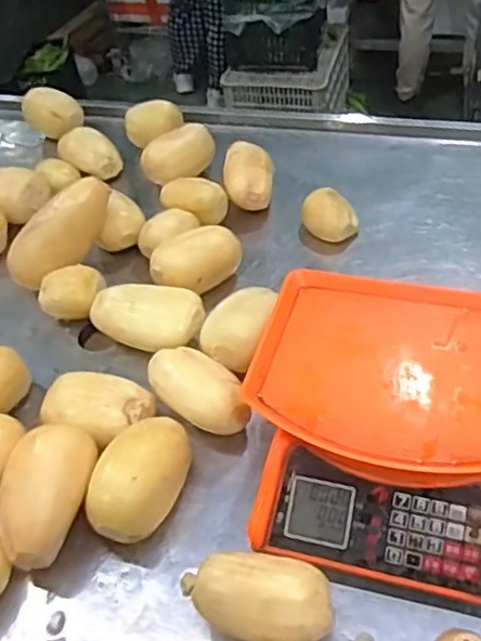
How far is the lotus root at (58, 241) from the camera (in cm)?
90.0
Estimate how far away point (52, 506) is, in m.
0.607
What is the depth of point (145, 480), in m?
0.624
